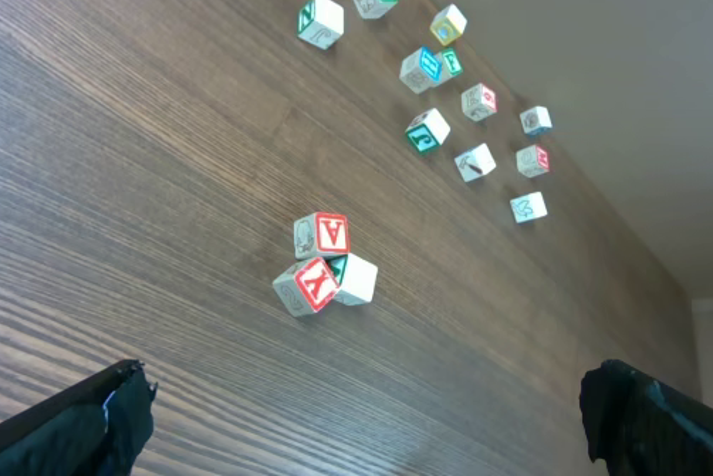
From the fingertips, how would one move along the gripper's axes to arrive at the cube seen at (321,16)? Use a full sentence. In gripper coordinates, the offset from the fingertips to the cube seen at (321,16) is 1.8 inches to the left, 2.2 inches up and 14.1 inches forward.
